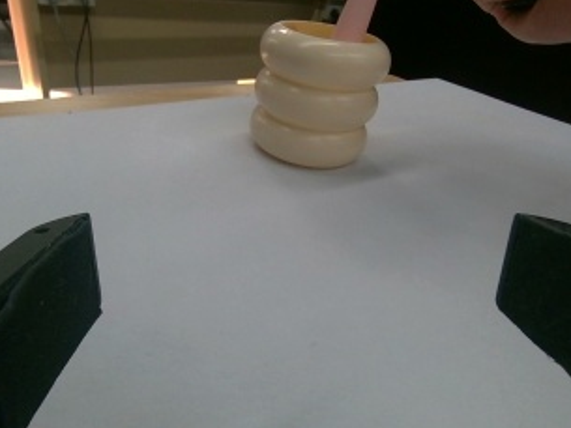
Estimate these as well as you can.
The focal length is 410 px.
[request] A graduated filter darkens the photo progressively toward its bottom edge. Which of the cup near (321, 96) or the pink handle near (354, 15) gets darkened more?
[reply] The cup.
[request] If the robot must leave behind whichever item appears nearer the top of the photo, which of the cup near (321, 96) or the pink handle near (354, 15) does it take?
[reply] The cup.
